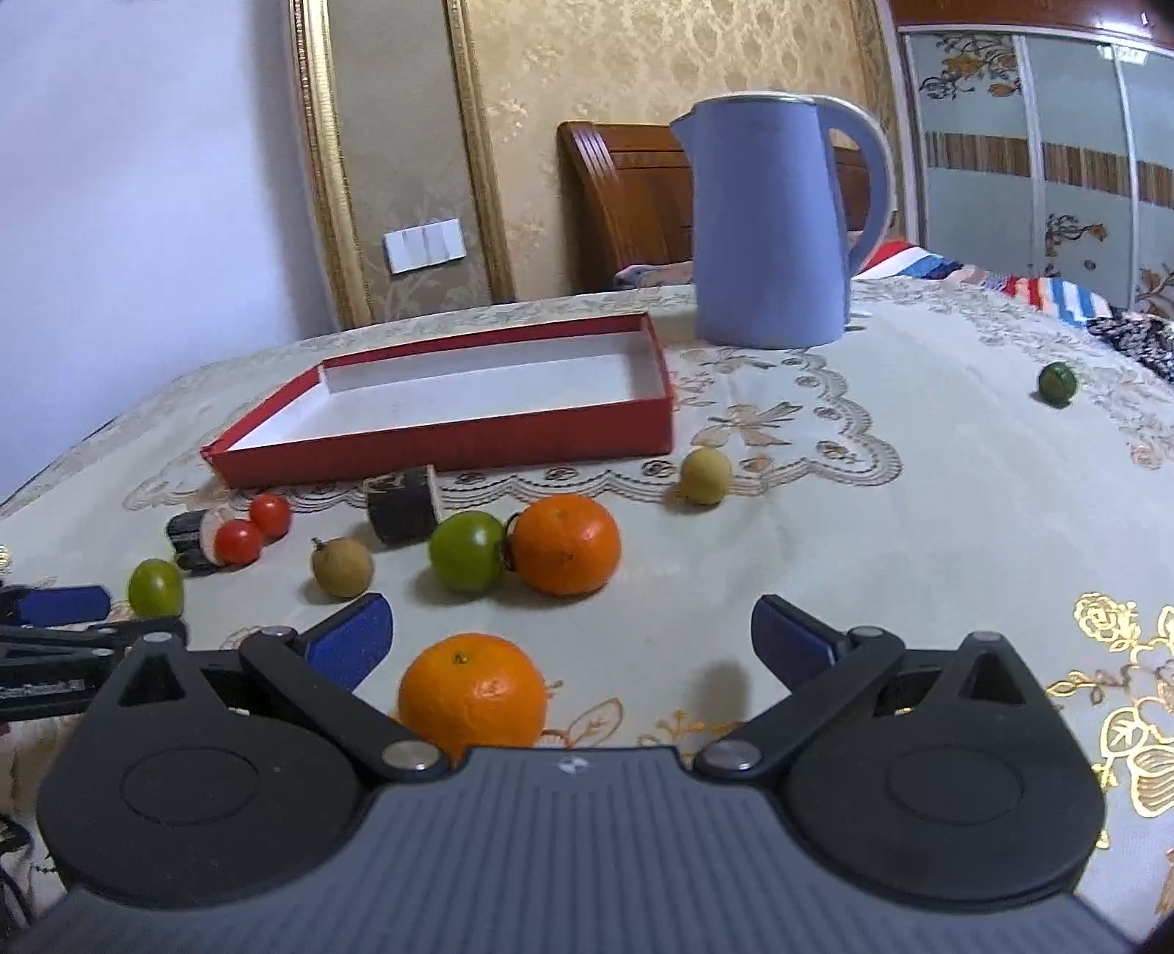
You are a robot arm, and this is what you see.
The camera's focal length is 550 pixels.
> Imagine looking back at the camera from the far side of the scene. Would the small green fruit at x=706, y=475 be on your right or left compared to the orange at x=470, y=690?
left
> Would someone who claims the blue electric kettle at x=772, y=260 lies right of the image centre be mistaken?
no
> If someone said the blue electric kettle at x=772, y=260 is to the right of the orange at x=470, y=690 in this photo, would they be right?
yes
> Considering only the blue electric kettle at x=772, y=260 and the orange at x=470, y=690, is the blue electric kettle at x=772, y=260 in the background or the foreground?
the background
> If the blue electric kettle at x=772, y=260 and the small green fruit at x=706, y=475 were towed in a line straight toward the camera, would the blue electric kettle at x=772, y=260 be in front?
no
